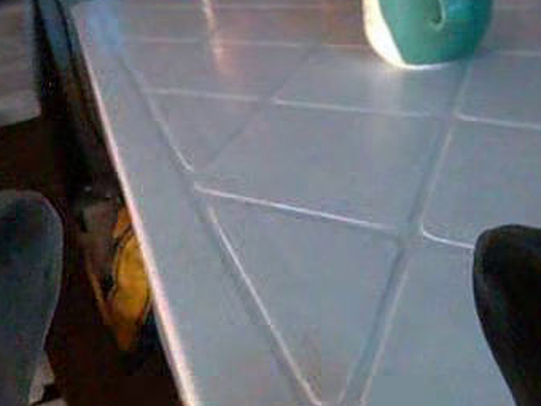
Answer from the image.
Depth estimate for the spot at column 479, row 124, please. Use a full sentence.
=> The spot at column 479, row 124 appears at a camera distance of 32.7 cm.
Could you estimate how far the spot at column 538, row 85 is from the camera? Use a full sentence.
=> Seen from the camera, the spot at column 538, row 85 lies at a depth of 36.2 cm.
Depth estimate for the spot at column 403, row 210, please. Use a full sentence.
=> From where the picture was taken, the spot at column 403, row 210 is about 26.7 cm away.
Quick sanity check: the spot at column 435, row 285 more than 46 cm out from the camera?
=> nope
